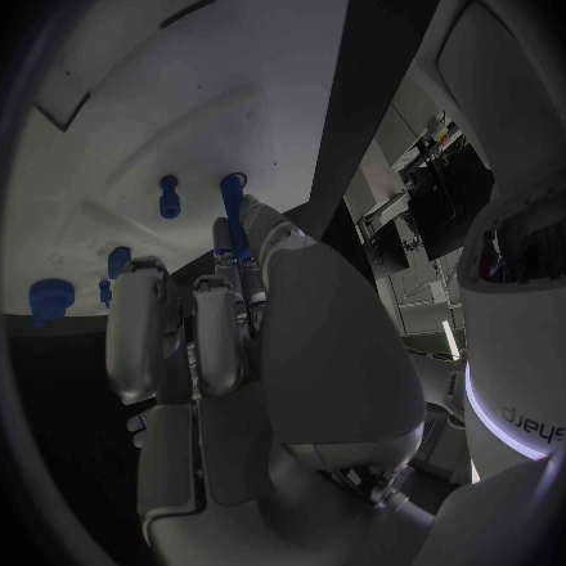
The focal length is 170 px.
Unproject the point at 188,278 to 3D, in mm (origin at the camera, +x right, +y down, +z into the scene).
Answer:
(-165, -5, 277)

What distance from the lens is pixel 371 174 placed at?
1.121 metres

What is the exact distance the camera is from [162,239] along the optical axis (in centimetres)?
14.5

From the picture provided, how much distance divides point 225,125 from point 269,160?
50mm

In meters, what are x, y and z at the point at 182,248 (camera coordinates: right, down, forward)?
(-0.118, -0.031, 0.181)

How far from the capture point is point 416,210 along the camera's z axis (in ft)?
2.922

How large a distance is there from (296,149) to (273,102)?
5.3 cm

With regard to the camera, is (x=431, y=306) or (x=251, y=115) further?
(x=431, y=306)

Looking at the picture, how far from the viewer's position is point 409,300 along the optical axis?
3.291m

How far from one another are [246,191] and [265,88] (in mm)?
78

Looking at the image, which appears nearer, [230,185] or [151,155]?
[151,155]

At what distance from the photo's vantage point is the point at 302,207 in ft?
0.828

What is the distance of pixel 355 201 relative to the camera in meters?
1.263

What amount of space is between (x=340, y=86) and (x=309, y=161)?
71 millimetres

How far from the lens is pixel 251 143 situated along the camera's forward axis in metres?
0.102

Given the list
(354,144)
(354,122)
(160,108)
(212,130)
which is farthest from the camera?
(354,144)

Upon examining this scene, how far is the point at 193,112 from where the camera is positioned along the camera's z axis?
0.216 ft

